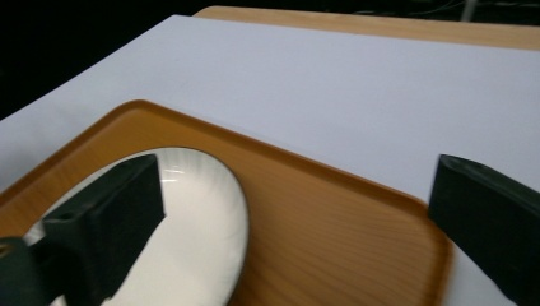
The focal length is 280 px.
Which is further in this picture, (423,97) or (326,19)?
(326,19)

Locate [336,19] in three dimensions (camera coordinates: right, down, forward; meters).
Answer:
(0.110, -0.218, 0.447)

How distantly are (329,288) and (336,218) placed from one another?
0.049 metres

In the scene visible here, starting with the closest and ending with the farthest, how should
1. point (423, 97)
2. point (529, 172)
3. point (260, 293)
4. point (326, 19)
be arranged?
point (260, 293) → point (529, 172) → point (423, 97) → point (326, 19)

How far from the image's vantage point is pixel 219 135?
0.285 metres

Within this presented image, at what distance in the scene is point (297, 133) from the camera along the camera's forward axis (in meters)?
0.273

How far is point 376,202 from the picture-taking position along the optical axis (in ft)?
0.660

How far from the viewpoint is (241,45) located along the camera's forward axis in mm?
420

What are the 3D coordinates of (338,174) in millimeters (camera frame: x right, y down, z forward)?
(54, 16, 216)

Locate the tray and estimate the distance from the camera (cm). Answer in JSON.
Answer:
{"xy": [331, 216], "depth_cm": 20.3}

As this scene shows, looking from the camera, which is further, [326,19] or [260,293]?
[326,19]

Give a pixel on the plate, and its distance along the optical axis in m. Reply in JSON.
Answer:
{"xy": [191, 254], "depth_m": 0.203}

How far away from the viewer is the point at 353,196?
0.209 m

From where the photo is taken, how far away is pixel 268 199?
0.737ft

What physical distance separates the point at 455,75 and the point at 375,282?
231 millimetres

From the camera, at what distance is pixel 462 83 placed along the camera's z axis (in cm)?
27.0

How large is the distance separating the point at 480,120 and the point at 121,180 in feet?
0.915

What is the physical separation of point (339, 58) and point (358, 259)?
25.2 centimetres

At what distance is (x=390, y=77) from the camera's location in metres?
0.300
